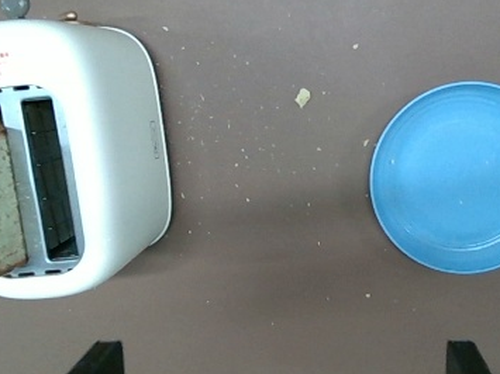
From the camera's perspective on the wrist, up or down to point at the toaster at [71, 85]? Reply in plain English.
In the camera picture, the vertical way to aim at the toaster at [71, 85] is up.
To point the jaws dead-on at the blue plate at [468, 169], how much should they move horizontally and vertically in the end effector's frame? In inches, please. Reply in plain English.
The planar move that aligns the end effector with the blue plate at [468, 169] is 6.4 in right and 0.1 in up.
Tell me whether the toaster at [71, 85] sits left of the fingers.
Yep.
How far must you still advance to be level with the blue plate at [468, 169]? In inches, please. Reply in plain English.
In the pointing direction, the distance still to close between the jaws and the blue plate at [468, 169] is 15.9 in.
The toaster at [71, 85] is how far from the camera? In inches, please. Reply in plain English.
Seen from the camera, the toaster at [71, 85] lies at a depth of 16.1 in.
